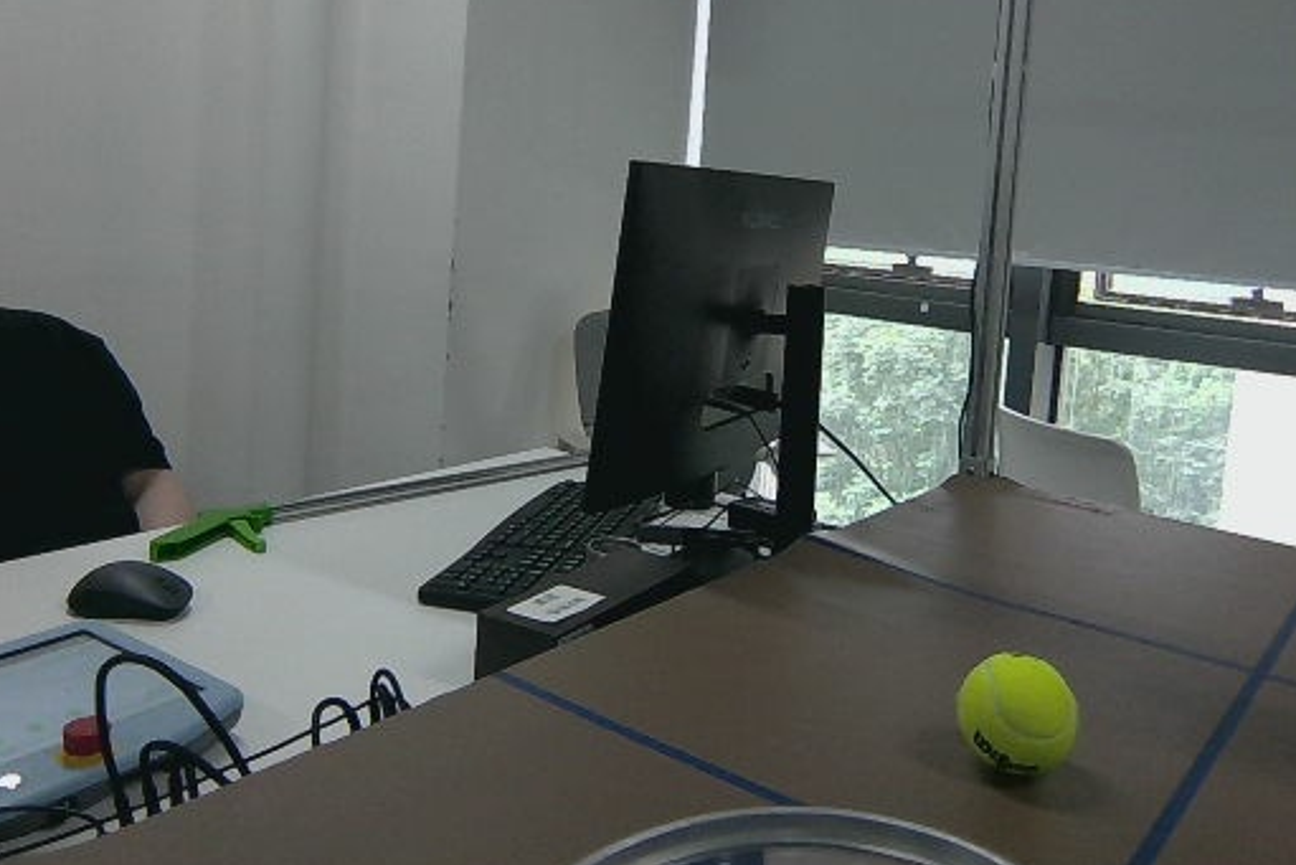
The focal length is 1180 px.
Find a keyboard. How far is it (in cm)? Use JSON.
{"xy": [549, 536], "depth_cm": 134.7}
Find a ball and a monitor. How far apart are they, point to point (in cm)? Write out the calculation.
Ball: at (1018, 706), depth ≈ 67.5 cm
Monitor: at (713, 346), depth ≈ 120.5 cm
Difference across the image ≈ 24.6 cm
Depth difference = 120.5 - 67.5 = 53.0 cm
Total distance = √(difference across the image² + depth difference²) = √(24.6² + 53.0²) = 58.4 cm
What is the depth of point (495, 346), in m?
2.518
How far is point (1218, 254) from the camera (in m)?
2.489
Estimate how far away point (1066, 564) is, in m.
1.096
